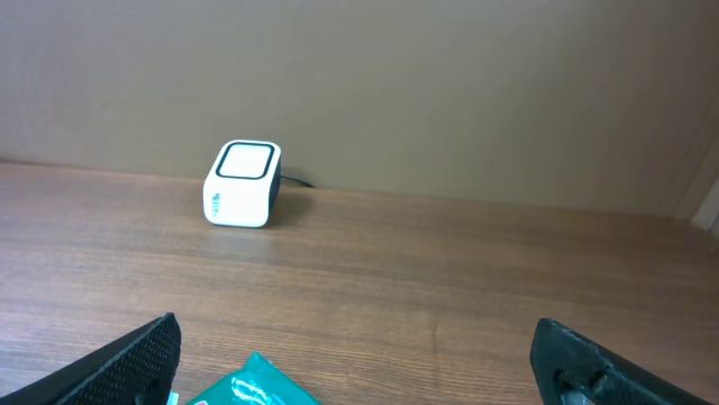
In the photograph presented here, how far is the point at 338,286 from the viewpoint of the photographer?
403mm

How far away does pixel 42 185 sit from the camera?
58.5 cm

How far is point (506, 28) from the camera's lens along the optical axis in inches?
20.49

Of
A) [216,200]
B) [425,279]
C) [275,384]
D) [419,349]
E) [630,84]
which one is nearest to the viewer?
[275,384]

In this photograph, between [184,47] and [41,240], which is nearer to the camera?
[41,240]

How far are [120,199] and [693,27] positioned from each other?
34.24 inches

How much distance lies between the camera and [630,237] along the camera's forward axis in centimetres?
55.2

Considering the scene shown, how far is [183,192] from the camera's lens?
592 mm

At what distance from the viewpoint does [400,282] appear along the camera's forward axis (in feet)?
1.36

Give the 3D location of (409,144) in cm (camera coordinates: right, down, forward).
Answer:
(8.8, -9.4, 60.5)

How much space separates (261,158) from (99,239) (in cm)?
23.0

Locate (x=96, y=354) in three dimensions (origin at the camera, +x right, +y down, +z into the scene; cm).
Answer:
(-5.1, 3.0, 7.1)

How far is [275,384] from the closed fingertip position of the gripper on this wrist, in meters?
0.20

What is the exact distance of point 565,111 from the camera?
566 mm

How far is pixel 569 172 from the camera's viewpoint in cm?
60.8

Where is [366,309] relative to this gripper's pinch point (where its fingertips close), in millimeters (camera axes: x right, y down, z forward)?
(11, 76, 277)

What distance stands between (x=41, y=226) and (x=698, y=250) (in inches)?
36.37

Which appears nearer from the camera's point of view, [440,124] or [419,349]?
[419,349]

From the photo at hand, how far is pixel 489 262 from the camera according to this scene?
0.46 metres

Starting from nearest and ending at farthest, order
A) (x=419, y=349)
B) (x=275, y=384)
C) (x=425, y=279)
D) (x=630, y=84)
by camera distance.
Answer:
(x=275, y=384), (x=419, y=349), (x=425, y=279), (x=630, y=84)

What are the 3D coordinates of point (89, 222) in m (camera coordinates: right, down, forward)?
(-0.363, 0.028, 0.491)

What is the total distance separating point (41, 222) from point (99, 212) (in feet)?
0.21

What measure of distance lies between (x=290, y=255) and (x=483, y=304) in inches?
9.09

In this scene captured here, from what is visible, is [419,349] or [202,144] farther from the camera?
[202,144]

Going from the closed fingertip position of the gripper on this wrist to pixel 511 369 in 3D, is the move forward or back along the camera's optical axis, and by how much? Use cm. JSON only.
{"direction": "forward", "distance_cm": 22.1}

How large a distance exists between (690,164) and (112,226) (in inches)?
34.76

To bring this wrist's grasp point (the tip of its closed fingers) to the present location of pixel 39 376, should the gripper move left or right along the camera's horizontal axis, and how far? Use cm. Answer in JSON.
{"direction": "left", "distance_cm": 24.5}
